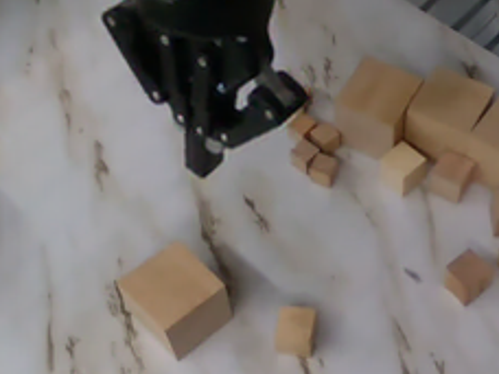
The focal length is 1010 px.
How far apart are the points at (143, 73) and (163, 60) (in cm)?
3.2
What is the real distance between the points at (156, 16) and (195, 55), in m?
0.036
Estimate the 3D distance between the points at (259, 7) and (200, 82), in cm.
6.2
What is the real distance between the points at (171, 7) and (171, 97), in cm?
9.6
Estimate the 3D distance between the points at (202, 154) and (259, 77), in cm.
9.8
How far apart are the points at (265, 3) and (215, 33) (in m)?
0.031
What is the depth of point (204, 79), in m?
0.543
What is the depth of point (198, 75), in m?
0.544
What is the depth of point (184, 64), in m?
0.557
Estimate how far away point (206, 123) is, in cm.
57.7
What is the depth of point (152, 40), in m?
0.580
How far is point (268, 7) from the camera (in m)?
0.517
